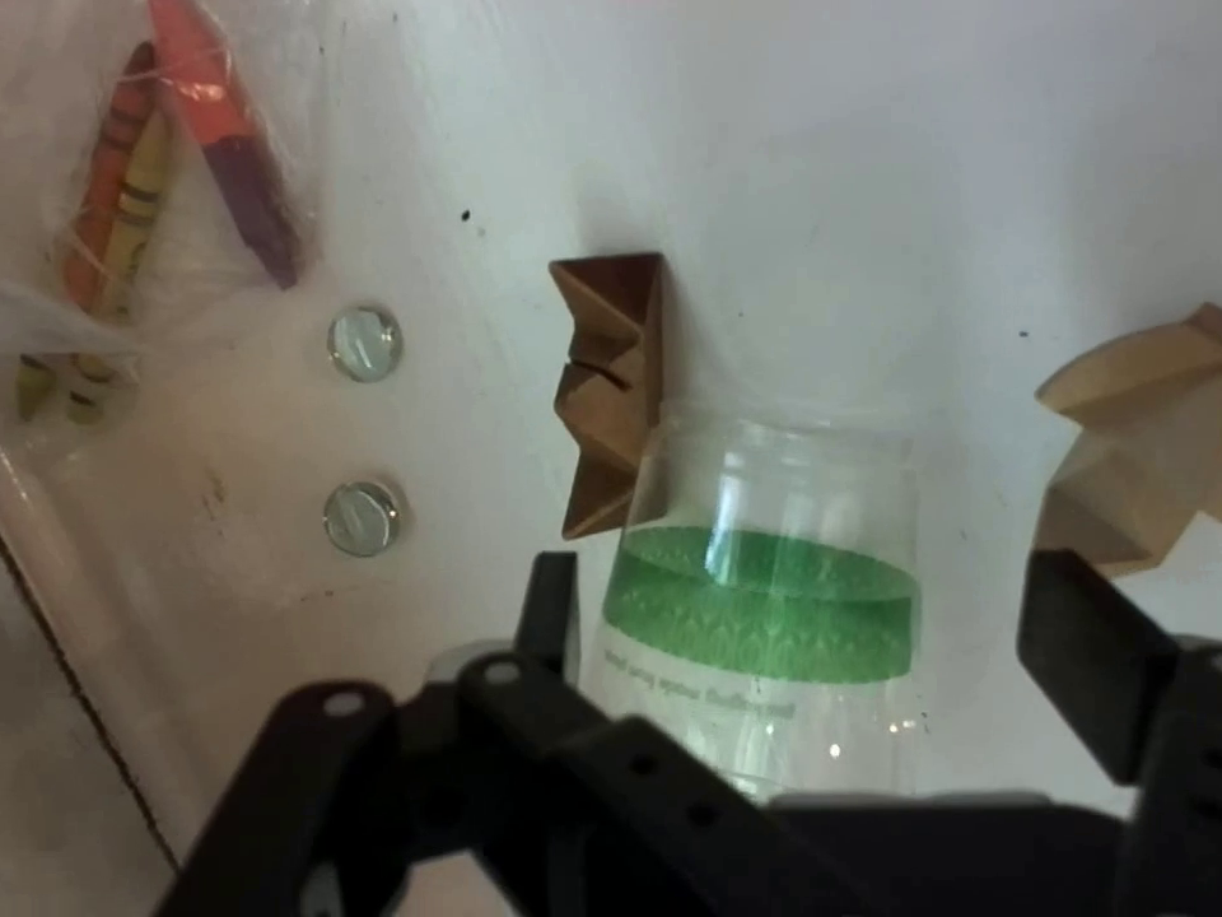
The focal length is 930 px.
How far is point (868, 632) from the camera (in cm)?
17.6
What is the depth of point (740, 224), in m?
0.20
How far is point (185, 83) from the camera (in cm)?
21.6
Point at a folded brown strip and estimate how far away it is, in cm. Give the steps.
Location: (616, 390)
Opposite edges: (607, 256), (617, 527)
Size in pixels = √((617 - 607)² + (527 - 256)²) = 271 px
Physical size ≈ 6.1 cm
Distance from the camera = focal length · physical size / size in pixels = 930 · 6.1 / 271 = 20.9 cm
